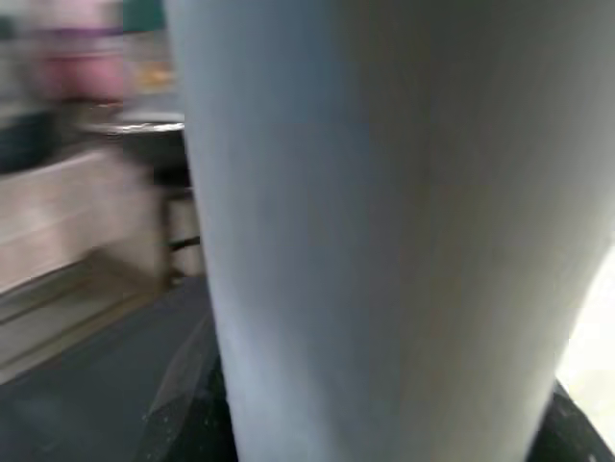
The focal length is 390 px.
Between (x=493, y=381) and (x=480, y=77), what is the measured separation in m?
0.04

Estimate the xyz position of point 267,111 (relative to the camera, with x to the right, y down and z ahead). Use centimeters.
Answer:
(-0.4, -1.2, 4.1)

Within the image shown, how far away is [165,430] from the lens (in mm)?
58

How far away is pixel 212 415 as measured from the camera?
61 mm

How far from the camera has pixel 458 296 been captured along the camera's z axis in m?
0.05

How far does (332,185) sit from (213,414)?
4.3cm

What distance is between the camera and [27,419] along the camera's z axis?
24.4 cm

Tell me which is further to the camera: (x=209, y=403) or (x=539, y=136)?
(x=209, y=403)

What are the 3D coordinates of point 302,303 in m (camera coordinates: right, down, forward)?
(-0.001, 0.010, 0.050)

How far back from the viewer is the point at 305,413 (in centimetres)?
5.8

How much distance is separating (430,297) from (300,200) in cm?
2.0

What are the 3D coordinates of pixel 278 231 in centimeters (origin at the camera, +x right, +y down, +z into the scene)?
(-0.3, 0.1, 4.7)

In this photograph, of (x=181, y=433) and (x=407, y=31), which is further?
(x=181, y=433)

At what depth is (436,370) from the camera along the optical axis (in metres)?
0.05

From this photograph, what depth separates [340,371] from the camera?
53mm

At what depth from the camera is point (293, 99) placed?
4.0 cm

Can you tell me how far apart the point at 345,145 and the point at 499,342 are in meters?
0.03

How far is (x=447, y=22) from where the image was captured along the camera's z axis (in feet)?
0.12

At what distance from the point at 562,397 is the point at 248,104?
68mm

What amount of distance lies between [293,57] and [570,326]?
56 mm
